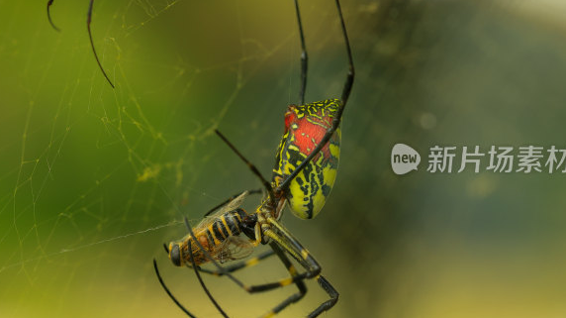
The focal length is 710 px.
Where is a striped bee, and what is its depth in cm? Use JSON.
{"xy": [218, 236], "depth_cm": 11.3}
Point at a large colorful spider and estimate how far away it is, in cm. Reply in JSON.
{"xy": [264, 224], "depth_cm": 12.1}
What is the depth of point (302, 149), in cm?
11.0
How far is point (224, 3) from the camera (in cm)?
17.5
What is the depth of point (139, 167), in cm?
18.0
